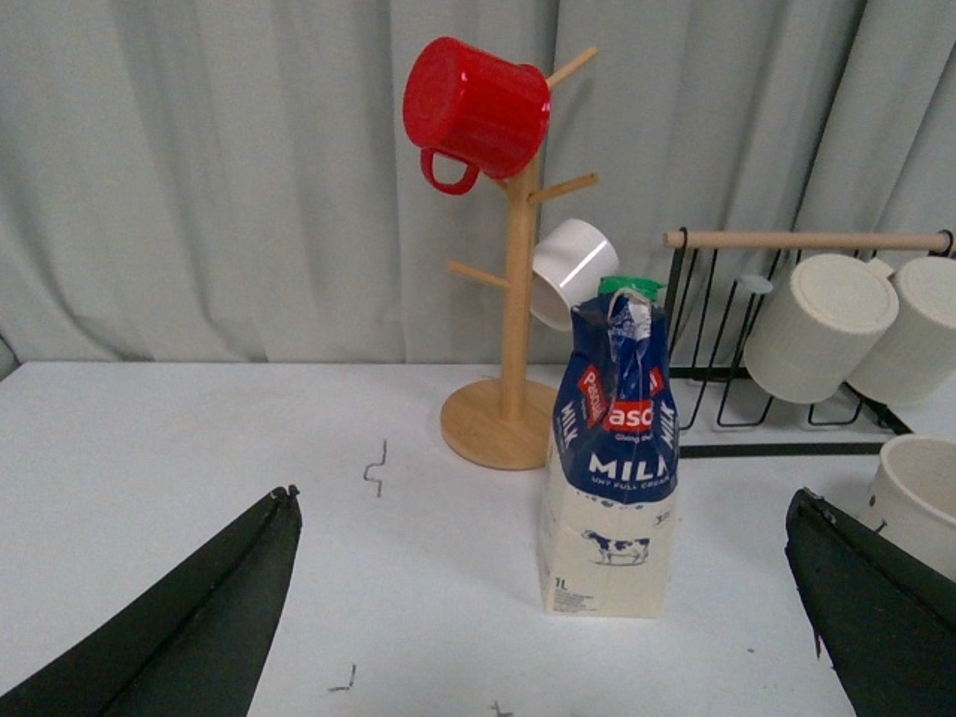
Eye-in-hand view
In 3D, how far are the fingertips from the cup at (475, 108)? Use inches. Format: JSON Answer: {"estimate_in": 11.8}
